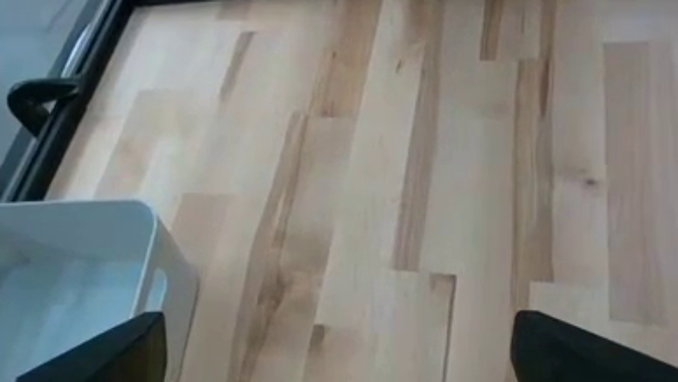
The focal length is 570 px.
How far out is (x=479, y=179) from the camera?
0.403 m

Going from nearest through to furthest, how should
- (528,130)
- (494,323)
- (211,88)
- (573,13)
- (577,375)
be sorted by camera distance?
(577,375) → (494,323) → (528,130) → (573,13) → (211,88)

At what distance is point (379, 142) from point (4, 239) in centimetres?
30.8

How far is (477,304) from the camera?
1.168 feet

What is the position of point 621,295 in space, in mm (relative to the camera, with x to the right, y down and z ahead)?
(164, 62, 341)

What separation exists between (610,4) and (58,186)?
47.9 cm

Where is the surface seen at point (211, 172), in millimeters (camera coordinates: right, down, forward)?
(-105, -15, 459)

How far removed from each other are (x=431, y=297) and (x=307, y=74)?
229 millimetres

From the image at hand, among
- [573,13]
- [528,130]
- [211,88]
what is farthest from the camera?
[211,88]

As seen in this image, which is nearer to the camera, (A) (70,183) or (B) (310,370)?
(B) (310,370)

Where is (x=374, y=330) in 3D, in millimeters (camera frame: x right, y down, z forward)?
(22, 89, 360)

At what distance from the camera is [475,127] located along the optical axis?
1.404 ft

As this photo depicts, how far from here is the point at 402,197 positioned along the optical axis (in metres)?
0.408

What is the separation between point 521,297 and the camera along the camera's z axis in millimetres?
353

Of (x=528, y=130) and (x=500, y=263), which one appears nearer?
(x=500, y=263)

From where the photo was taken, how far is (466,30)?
480mm

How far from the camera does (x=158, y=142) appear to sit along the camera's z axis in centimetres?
49.0

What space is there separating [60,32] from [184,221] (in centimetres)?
211.2

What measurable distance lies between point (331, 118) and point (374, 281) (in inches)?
5.80

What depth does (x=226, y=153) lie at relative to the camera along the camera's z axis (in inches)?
18.37

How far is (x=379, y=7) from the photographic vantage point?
518 millimetres

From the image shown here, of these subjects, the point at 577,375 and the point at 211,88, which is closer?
the point at 577,375

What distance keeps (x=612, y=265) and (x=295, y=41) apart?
0.318 m
